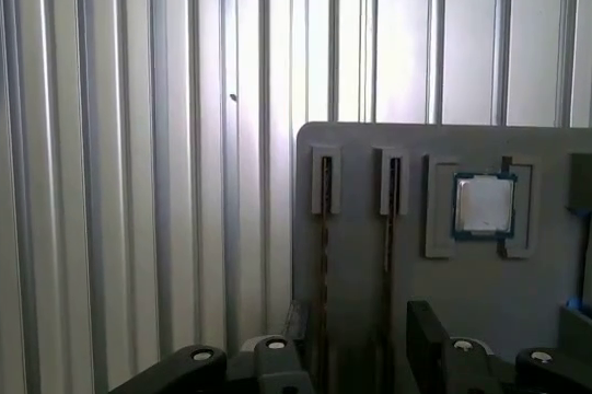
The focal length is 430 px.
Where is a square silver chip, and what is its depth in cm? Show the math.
Pixel: (484, 195)
Endpoints: (483, 235), (485, 175)
Size in the image = √((485 - 483)² + (235 - 175)²) = 60 px
Physical size ≈ 3.4 cm
Depth = focal length × physical size / size in the image = 430 × 3.4 / 60 = 24.4 cm
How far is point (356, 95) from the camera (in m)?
0.25
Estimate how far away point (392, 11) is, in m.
0.25
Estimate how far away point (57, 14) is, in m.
0.24
